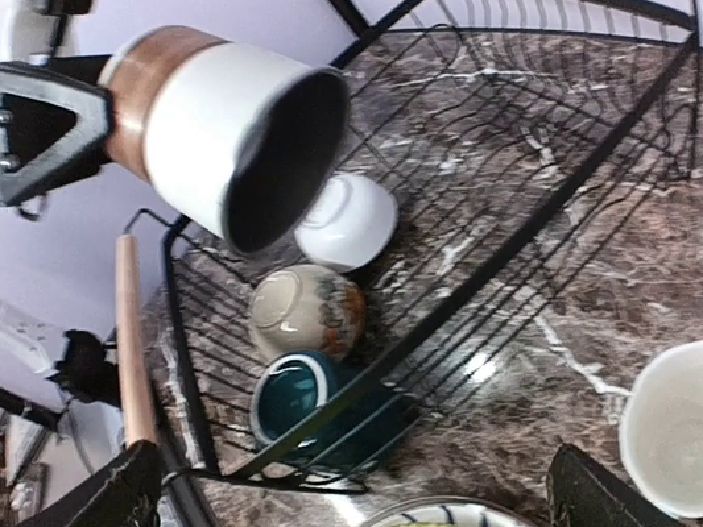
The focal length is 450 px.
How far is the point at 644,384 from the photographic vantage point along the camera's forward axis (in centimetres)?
17.7

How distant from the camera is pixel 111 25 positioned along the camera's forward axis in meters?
0.594

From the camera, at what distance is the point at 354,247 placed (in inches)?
17.15

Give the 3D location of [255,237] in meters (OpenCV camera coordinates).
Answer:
(-0.036, -0.010, 0.169)

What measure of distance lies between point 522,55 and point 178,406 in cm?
64.0

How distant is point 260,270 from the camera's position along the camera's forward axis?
1.937ft

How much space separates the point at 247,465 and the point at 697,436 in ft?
0.924

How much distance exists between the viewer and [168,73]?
139mm

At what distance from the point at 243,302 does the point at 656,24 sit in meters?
0.615

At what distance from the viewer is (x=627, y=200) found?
0.338 meters

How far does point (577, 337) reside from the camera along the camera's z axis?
0.314m

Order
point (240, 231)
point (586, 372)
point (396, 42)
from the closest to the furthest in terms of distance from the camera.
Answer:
1. point (240, 231)
2. point (586, 372)
3. point (396, 42)

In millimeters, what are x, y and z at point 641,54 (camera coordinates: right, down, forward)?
(327, -232, 398)

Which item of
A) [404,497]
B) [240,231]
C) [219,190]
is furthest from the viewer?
[404,497]

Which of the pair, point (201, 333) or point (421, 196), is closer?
point (421, 196)

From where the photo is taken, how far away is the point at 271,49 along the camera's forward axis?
2.552 ft

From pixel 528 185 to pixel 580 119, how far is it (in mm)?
98

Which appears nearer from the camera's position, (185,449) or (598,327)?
(598,327)

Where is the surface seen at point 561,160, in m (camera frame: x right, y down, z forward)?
(0.205, -0.100, 0.402)

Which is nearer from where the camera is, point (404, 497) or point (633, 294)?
point (633, 294)

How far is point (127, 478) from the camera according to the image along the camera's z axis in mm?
79

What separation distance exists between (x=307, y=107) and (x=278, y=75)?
0.094 feet

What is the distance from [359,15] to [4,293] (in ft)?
2.818
